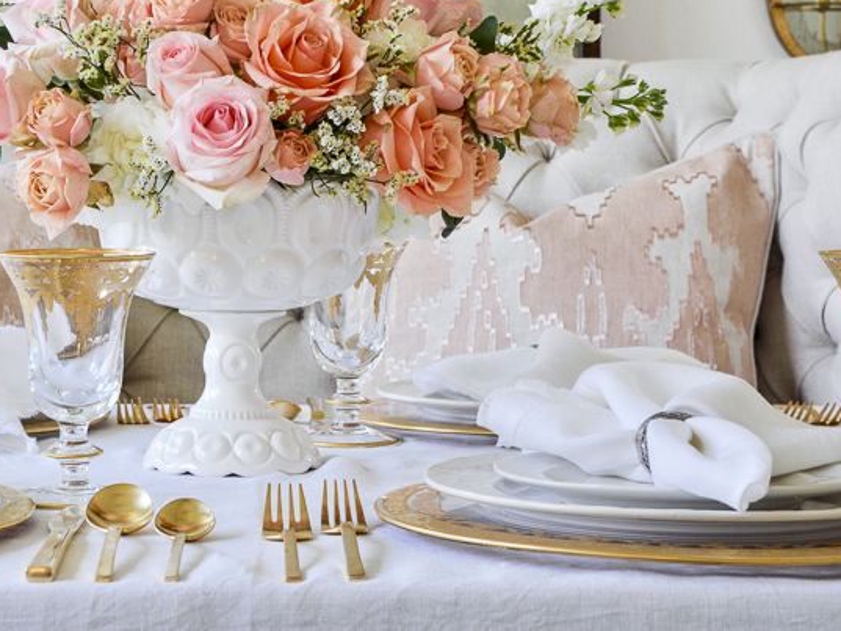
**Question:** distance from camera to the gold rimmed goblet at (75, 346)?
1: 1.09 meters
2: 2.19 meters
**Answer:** 1: 1.09 meters

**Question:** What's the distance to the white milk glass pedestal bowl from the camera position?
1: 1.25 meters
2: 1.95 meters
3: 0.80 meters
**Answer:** 1: 1.25 meters

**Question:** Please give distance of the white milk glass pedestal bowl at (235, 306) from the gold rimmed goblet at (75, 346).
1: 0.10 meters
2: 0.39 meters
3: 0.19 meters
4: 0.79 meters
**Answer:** 3: 0.19 meters

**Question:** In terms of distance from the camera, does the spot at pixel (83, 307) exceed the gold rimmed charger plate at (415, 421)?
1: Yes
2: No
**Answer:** 2: No

